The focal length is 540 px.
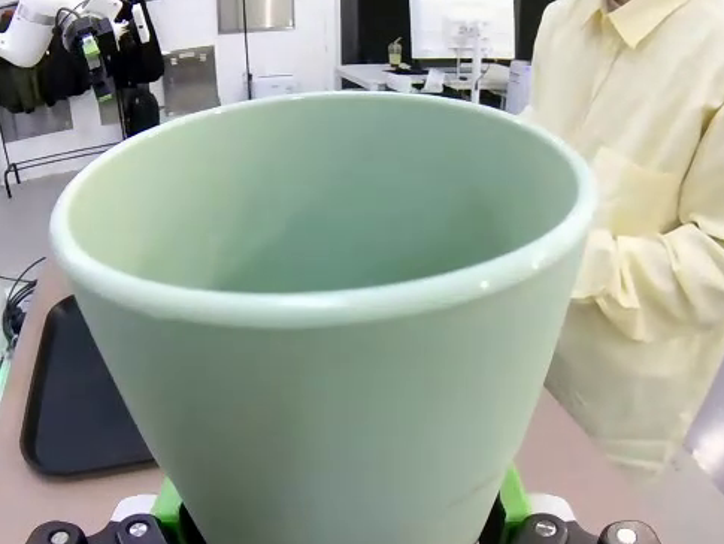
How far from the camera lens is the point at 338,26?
13.611ft

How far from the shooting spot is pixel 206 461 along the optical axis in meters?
0.075

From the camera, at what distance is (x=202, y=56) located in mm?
3866

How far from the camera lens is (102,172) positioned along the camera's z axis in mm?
90

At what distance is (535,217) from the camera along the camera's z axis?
98 mm

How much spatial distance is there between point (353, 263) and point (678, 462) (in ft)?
6.298

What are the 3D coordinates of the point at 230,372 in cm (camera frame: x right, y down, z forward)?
(-1.6, 1.2, 6.2)

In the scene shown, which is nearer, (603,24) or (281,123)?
(281,123)

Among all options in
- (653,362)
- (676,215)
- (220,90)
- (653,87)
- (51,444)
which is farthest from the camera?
(220,90)

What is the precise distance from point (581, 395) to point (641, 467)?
0.579 ft

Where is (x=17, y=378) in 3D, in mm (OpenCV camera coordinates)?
(-412, 125, 546)

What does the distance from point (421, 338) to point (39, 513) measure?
48.7 cm

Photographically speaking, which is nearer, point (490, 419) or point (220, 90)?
point (490, 419)

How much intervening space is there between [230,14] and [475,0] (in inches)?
76.51

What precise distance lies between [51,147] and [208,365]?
453.5 centimetres

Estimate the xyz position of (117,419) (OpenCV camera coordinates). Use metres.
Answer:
(-0.250, 0.150, 0.500)

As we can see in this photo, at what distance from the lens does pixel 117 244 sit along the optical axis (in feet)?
0.310

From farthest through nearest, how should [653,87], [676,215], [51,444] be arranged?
[676,215] → [653,87] → [51,444]

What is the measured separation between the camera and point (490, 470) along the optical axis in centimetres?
8.7

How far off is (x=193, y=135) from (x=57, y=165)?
452.8 cm

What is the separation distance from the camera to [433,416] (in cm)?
6.9

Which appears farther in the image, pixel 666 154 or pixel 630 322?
pixel 630 322

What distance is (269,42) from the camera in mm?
4005
